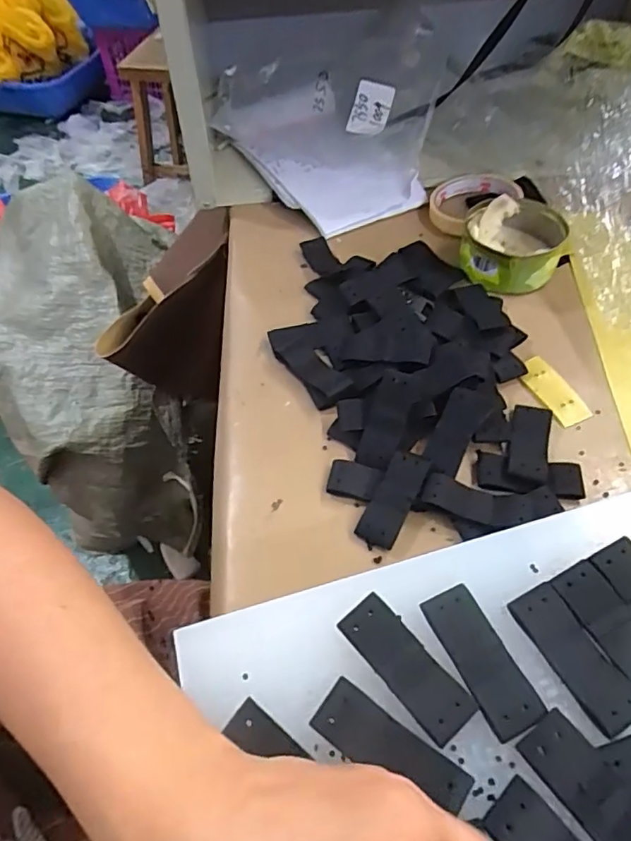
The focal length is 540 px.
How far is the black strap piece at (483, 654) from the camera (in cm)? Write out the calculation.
Endpoints: (441, 593), (527, 729)
True size ≈ 7.6 cm
Size in pixels = √((527 - 441)² + (729 - 593)²) = 161 px
Distance = focal length · true size / size in pixels = 540 · 7.6 / 161 = 25.5 cm
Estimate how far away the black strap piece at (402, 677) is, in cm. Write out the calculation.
Endpoints: (353, 609), (461, 728)
True size ≈ 7.5 cm
Size in pixels = √((461 - 353)² + (728 - 609)²) = 161 px
Distance = focal length · true size / size in pixels = 540 · 7.5 / 161 = 25.2 cm
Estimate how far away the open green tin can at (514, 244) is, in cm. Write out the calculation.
Endpoints: (460, 244), (568, 243)
True size ≈ 9.5 cm
Size in pixels = √((568 - 460)² + (244 - 243)²) = 108 px
Distance = focal length · true size / size in pixels = 540 · 9.5 / 108 = 47.5 cm
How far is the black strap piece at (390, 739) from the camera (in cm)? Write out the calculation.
Endpoints: (323, 701), (461, 808)
True size ≈ 7.5 cm
Size in pixels = √((461 - 323)² + (808 - 701)²) = 175 px
Distance = focal length · true size / size in pixels = 540 · 7.5 / 175 = 23.1 cm
